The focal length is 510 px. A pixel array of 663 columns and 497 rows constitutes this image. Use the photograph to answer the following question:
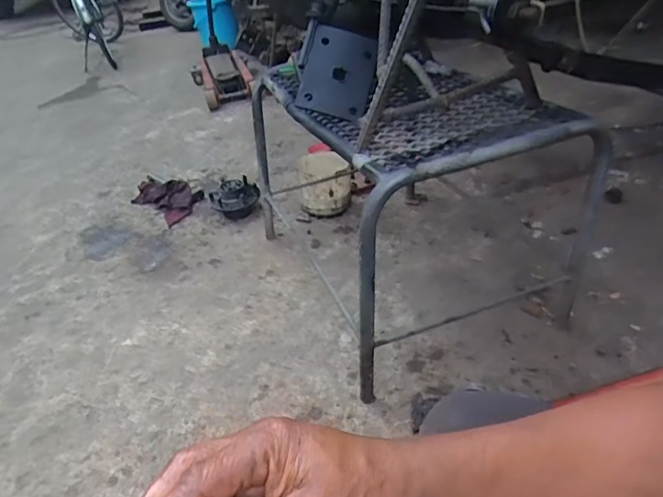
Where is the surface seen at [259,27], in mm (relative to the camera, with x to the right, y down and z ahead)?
(-355, -1091, 2514)

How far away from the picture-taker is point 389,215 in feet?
4.722

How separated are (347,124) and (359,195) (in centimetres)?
60.1

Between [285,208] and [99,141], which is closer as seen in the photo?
[285,208]

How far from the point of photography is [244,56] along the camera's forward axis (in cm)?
243.4

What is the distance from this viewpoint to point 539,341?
105.5 centimetres

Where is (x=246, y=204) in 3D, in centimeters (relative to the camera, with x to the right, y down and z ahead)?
(-24.5, -12.8, 145.7)

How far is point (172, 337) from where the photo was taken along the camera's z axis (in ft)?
3.739

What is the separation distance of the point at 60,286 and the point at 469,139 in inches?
43.18

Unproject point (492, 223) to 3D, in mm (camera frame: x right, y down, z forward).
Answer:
(418, -66, 1342)

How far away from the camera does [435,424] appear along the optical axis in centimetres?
43.4

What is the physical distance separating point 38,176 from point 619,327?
188.8cm

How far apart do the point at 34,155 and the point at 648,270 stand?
82.02 inches

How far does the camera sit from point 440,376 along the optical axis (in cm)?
99.7

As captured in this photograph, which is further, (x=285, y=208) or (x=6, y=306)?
(x=285, y=208)

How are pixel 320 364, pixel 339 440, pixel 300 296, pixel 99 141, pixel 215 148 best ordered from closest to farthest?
pixel 339 440, pixel 320 364, pixel 300 296, pixel 215 148, pixel 99 141

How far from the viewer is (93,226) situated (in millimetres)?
1543

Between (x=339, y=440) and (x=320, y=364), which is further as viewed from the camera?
(x=320, y=364)

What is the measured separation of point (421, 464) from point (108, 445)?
82.6 centimetres

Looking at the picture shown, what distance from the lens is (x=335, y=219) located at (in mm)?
1457

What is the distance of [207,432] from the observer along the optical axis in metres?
0.931

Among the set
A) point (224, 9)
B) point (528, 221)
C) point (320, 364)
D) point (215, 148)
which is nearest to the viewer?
point (320, 364)

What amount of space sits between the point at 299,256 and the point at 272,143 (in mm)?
674
